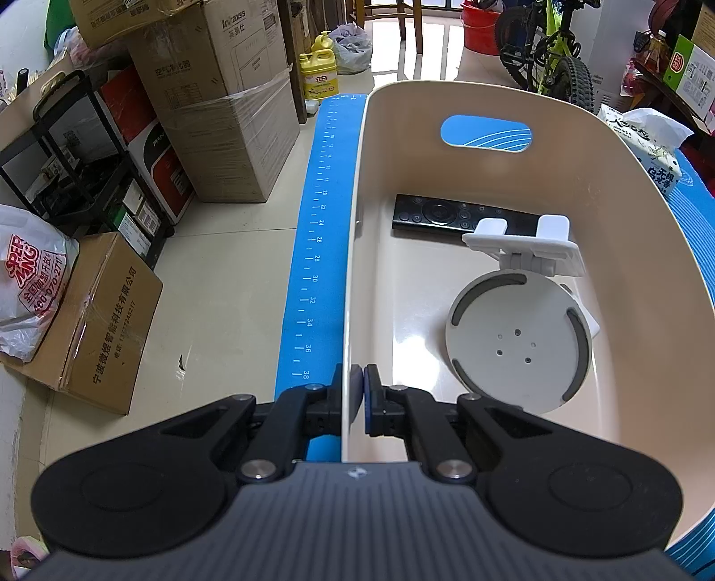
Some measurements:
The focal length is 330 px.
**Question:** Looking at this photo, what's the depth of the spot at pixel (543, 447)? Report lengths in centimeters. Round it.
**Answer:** 6 centimeters

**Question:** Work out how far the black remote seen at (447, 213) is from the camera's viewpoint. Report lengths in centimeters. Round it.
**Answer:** 28 centimeters

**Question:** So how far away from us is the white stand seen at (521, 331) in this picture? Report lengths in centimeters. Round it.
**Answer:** 19 centimeters

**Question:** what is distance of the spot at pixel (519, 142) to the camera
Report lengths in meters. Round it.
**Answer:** 0.35 meters

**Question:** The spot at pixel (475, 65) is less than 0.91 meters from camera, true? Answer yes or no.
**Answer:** No

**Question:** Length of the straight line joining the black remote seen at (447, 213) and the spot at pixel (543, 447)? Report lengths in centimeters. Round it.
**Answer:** 24 centimeters

